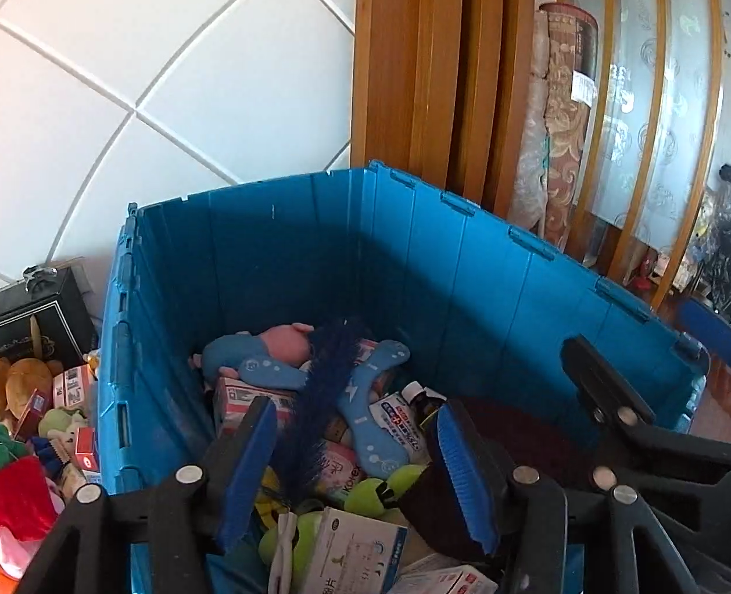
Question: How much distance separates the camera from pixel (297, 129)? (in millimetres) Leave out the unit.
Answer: 677

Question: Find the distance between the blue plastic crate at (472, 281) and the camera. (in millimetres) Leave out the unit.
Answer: 422

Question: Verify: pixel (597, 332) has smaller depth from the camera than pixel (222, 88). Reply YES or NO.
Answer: YES

